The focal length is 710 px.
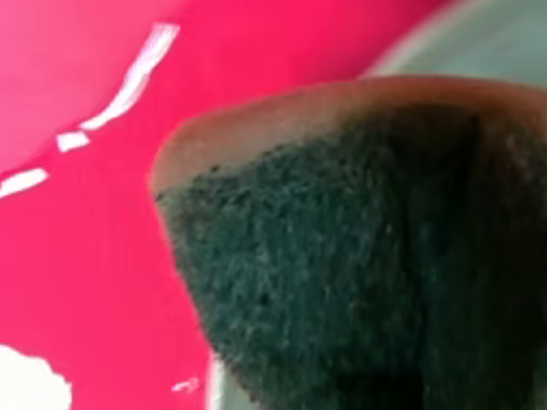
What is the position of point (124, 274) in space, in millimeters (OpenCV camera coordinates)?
(-27, 13, 143)

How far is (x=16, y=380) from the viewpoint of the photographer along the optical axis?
0.490 ft

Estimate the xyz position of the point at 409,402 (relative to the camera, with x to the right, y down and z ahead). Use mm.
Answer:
(14, 20, 71)

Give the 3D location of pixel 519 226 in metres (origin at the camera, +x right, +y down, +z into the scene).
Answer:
(0.026, 0.002, 0.072)

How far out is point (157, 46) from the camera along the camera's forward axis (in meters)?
0.128

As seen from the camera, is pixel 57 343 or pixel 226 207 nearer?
pixel 226 207

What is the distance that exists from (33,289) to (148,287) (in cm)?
2.0

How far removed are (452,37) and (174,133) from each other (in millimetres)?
53

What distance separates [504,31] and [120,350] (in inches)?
3.81

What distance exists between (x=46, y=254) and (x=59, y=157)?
19mm

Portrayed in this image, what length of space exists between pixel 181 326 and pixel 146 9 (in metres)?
0.060

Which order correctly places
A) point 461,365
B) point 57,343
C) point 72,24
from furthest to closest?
point 57,343, point 72,24, point 461,365

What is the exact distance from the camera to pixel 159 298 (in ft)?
0.475

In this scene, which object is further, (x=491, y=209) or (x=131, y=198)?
(x=131, y=198)

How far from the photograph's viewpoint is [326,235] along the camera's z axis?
77 mm

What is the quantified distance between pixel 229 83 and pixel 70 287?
0.161 ft

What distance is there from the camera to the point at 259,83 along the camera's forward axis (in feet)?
0.428

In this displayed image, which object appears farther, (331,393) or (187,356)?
(187,356)

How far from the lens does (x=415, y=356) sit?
71 millimetres

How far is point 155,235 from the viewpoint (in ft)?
0.459

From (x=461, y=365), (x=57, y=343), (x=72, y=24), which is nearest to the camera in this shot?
(x=461, y=365)

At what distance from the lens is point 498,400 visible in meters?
0.068

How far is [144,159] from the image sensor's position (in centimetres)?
13.5
